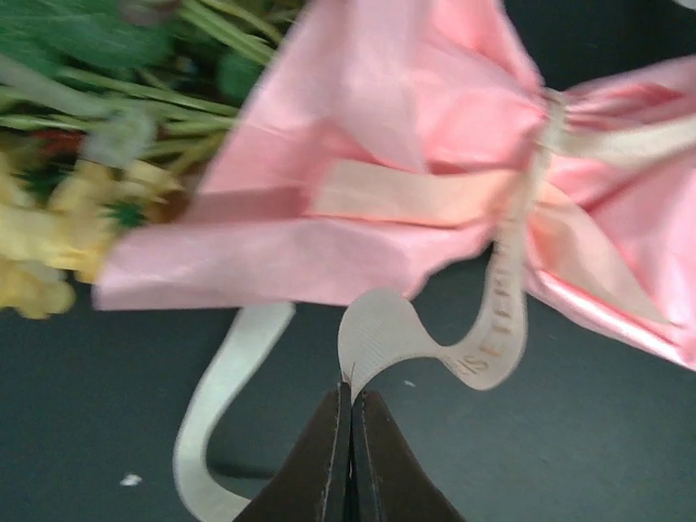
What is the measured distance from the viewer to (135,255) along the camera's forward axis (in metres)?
0.159

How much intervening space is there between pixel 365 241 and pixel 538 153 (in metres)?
0.077

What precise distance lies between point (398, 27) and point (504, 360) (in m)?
0.122

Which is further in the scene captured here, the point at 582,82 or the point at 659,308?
the point at 582,82

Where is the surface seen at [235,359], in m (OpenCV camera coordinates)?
(-0.060, 0.051, 0.226)

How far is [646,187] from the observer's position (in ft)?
0.504

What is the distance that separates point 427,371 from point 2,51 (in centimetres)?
22.3

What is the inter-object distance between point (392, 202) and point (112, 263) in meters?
0.107

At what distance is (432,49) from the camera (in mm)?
149

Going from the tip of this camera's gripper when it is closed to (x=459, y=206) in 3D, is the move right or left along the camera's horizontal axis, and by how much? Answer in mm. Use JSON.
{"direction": "right", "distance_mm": 42}

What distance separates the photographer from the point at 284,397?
22.4cm

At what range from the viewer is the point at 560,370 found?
215mm

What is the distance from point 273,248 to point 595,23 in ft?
0.686

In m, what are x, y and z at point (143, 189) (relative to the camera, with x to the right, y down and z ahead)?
(-0.091, -0.033, 0.188)

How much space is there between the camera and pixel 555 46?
0.735 feet

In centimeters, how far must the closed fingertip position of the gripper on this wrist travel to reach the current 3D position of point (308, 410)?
13.7

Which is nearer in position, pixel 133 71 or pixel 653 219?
pixel 653 219

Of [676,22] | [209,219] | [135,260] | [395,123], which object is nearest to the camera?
[395,123]

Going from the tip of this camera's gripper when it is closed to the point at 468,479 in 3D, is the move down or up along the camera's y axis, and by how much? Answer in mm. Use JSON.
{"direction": "down", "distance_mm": 76}

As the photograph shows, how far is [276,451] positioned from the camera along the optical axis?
0.732 feet

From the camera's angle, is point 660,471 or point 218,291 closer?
point 218,291

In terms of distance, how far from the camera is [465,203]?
0.165 meters

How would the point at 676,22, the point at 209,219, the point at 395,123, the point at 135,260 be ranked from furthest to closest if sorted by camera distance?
1. the point at 676,22
2. the point at 209,219
3. the point at 135,260
4. the point at 395,123

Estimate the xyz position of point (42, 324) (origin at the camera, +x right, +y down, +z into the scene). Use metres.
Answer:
(-0.171, 0.034, 0.236)

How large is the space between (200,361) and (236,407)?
3.1cm

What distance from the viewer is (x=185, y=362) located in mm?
229

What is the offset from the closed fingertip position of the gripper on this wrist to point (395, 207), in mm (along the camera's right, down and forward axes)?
(17, -55, 66)
